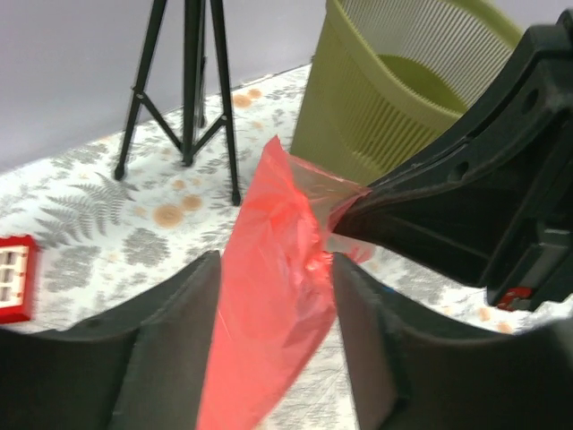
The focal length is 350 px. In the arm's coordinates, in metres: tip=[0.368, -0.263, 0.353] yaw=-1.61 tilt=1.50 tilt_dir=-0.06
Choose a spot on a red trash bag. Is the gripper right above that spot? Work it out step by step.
Red trash bag: pixel (277, 309)
Spot straight below the gripper: (250, 311)
Offset right in the image ≈ 0.012 m
Offset up in the image ≈ -0.003 m
Image right, in the arm's axes = (cos(yaw), sin(yaw)) = (cos(-1.61), sin(-1.61)) = (-0.039, -0.999)
Image up, in the arm's axes = (-sin(yaw), cos(yaw)) = (0.999, -0.039)
Move = offset right * image right + offset up * image up = 0.012 * (-0.039, -0.999) + (-0.003) * (0.999, -0.039) = (-0.003, -0.012) m
Goal = tip + move = (0.368, -0.263) + (-0.003, -0.012) = (0.365, -0.275) m
Distance to move = sqrt((-0.003)^2 + (-0.012)^2) = 0.012 m
Lined up (within 0.02 m)? 0.012 < 0.02, so yes
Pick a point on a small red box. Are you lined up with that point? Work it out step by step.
Small red box: pixel (19, 250)
Spot straight below the gripper: (250, 311)
Offset right in the image ≈ -0.243 m
Offset up in the image ≈ 0.134 m
Image right, in the arm's axes = (cos(yaw), sin(yaw)) = (cos(-1.61), sin(-1.61)) = (-0.039, -0.999)
Image up, in the arm's axes = (-sin(yaw), cos(yaw)) = (0.999, -0.039)
Move = offset right * image right + offset up * image up = -0.243 * (-0.039, -0.999) + 0.134 * (0.999, -0.039) = (0.143, 0.238) m
Goal = tip + move = (0.368, -0.263) + (0.143, 0.238) = (0.511, -0.025) m
Distance to move = sqrt(0.143^2 + 0.238^2) = 0.278 m
Lined up (within 0.02 m)? 0.278 >= 0.02, so no
